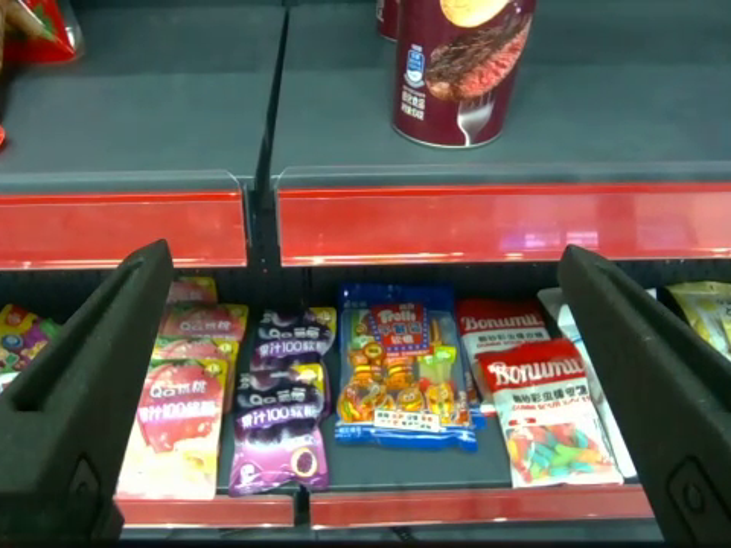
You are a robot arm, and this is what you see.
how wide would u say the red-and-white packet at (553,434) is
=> Approximately 11.7 cm.
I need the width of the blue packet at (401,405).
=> Best guess: 15.6 cm.
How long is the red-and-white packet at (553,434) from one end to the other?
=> Roughly 16.9 cm at its longest.
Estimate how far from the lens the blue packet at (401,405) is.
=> Approximately 59.8 cm.
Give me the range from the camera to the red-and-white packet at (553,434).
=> The depth is 58.3 cm.
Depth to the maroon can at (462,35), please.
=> Looks like 23.7 cm.
